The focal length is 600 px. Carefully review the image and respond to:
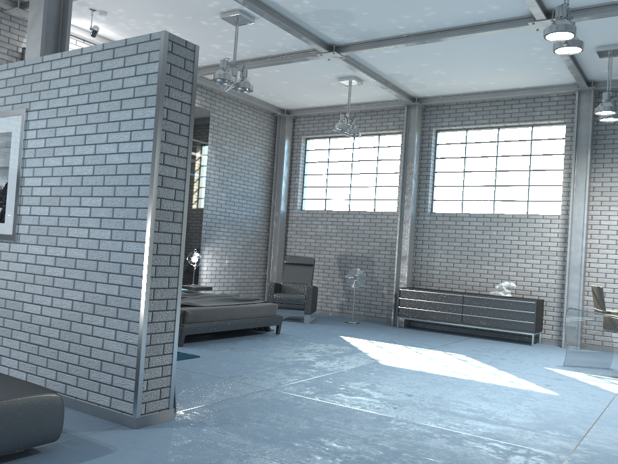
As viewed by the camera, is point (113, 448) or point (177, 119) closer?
point (113, 448)

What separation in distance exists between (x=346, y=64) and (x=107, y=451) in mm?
6606

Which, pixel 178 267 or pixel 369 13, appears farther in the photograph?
pixel 369 13

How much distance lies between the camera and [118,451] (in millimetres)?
3297

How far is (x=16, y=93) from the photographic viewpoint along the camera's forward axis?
4.70 meters

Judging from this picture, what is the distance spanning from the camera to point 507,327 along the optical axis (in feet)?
29.9

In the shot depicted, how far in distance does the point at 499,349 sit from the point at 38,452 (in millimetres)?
6586

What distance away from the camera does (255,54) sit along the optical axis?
8.78 meters

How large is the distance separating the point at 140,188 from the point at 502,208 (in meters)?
7.52

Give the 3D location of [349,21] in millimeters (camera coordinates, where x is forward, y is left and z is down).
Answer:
(7304, -489, -2557)

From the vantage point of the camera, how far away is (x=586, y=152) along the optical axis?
8.96m

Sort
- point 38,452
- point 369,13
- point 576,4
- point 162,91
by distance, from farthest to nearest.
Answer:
1. point 369,13
2. point 576,4
3. point 162,91
4. point 38,452

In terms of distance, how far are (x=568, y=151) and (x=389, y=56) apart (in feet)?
10.7

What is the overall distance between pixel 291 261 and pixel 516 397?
5.82 meters

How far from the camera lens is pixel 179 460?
3.21 metres

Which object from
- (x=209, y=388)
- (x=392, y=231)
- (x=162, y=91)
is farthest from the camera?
(x=392, y=231)

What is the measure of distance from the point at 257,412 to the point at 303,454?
895 mm

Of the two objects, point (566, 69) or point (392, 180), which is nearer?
point (566, 69)

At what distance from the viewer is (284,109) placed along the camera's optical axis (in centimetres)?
1202

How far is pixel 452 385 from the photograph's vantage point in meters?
5.67

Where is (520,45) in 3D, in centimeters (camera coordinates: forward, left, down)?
(771, -271, -239)

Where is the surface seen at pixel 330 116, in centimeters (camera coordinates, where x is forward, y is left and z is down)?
(1178, -42, -227)

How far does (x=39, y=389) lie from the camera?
3199 mm
